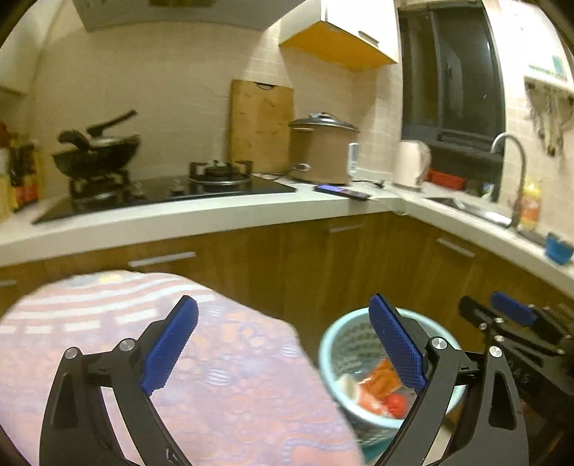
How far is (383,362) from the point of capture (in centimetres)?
38.9

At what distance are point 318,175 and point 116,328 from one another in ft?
2.309

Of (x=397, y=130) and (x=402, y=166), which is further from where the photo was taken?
(x=397, y=130)

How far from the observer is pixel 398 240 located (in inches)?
29.98

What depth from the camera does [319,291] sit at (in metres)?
0.701

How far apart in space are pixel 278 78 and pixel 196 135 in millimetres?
491

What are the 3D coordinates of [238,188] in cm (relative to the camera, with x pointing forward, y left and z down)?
(58.1, 12.6, -11.7)

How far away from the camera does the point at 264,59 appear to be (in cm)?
85.5

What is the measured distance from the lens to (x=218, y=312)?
30.7 cm

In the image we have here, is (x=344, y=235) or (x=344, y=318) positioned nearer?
(x=344, y=318)

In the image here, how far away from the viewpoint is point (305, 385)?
212 millimetres

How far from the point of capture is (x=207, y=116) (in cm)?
84.5

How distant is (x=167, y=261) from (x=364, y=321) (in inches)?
16.39

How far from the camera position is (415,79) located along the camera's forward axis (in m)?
1.091

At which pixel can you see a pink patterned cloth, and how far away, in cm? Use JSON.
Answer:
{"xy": [218, 375], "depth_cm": 20.8}

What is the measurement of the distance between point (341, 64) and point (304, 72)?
0.283 metres

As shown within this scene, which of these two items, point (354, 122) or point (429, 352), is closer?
point (429, 352)

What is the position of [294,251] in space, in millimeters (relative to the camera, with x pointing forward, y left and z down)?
(585, -20, 47)
